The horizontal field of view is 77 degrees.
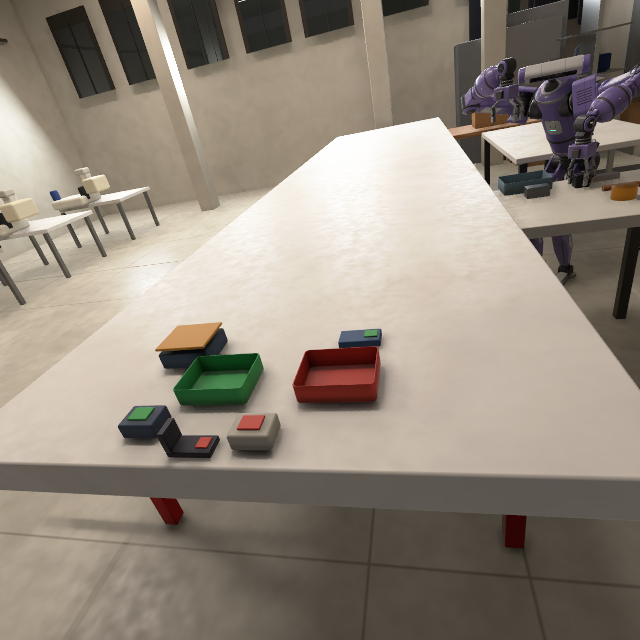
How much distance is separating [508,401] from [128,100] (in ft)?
31.712

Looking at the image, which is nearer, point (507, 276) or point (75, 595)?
point (507, 276)

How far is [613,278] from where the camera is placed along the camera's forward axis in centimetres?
266.6

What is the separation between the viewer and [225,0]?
22.874 ft

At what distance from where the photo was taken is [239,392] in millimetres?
908

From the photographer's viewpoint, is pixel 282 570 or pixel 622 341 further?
pixel 622 341

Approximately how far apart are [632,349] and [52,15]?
405.77 inches

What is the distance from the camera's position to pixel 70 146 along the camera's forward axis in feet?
28.594

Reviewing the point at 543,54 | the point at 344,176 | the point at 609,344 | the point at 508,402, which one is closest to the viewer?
the point at 508,402

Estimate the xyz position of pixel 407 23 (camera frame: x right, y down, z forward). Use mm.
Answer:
(1451, -4918, 6658)

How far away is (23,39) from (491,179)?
9.178m

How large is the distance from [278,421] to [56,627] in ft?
4.358

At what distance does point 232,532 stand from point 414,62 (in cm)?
774.9

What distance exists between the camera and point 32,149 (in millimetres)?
7846

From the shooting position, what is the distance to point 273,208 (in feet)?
8.858

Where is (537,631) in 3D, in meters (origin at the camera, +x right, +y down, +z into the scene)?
(0.611, 0.874, 1.127)

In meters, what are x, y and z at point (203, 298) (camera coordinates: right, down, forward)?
(-0.448, -0.083, 1.544)

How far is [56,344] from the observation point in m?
3.520

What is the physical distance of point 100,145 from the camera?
8730mm

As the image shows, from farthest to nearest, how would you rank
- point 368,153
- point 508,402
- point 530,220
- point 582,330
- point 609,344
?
point 368,153, point 609,344, point 530,220, point 582,330, point 508,402

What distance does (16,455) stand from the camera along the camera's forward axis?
92.9 cm

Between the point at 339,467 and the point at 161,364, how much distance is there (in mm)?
680

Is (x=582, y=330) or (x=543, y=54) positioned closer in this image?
(x=582, y=330)
